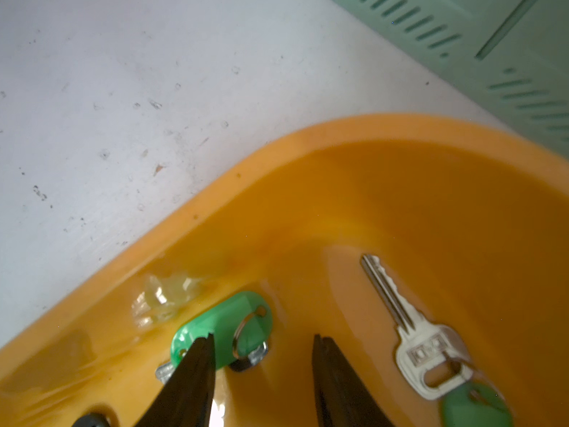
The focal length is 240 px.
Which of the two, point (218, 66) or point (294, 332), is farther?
point (218, 66)

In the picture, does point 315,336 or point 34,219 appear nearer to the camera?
point 315,336

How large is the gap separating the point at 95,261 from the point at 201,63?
116 millimetres

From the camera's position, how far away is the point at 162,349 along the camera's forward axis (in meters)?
0.108

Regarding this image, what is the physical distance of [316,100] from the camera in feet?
0.406

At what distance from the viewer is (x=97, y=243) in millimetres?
122

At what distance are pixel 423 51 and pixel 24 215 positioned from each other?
22.9 cm

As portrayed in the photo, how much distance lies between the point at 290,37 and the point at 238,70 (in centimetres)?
3.2

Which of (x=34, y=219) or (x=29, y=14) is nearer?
(x=34, y=219)

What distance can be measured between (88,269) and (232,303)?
83 mm

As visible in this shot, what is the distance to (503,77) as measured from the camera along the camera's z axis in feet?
0.357

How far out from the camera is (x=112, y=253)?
121 millimetres

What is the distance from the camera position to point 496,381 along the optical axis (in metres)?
0.097

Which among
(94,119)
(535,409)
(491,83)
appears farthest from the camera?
(94,119)

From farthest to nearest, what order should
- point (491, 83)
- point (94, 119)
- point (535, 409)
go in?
point (94, 119)
point (491, 83)
point (535, 409)

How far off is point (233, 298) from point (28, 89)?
0.597ft

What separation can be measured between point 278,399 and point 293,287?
0.142 ft

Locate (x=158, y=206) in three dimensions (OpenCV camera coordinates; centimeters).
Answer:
(-6.6, -0.3, 12.2)

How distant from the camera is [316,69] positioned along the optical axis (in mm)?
126

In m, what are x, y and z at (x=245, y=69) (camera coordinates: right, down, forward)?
(-0.022, -0.072, 0.130)

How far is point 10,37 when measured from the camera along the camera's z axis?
152 mm

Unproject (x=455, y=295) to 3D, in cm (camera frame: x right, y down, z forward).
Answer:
(6.7, 3.0, 10.1)

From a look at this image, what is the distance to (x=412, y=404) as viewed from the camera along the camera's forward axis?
0.099 metres
